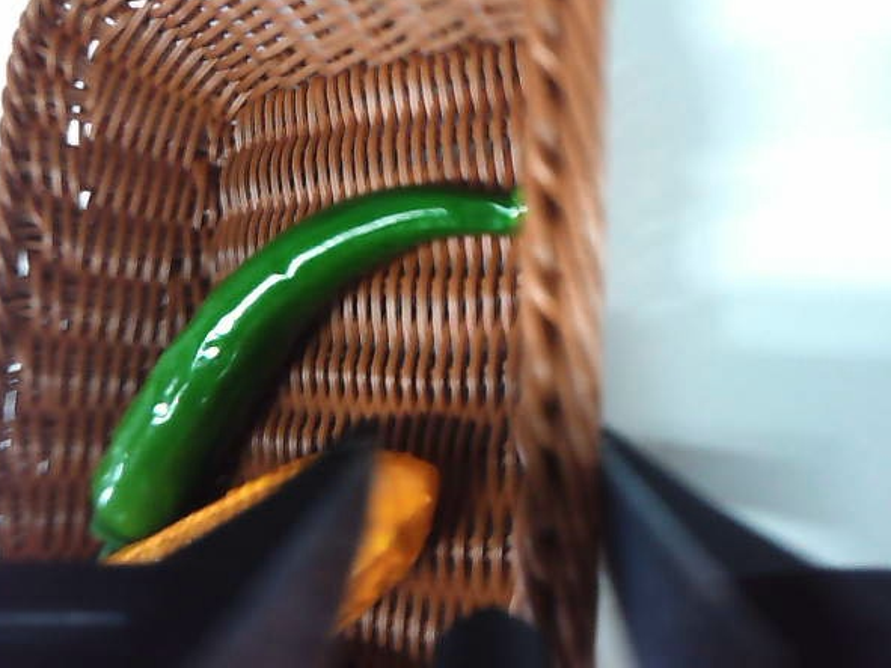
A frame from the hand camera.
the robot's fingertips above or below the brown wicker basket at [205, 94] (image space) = below
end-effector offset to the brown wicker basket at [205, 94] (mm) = left by 96, then up by 54, then forward by 143
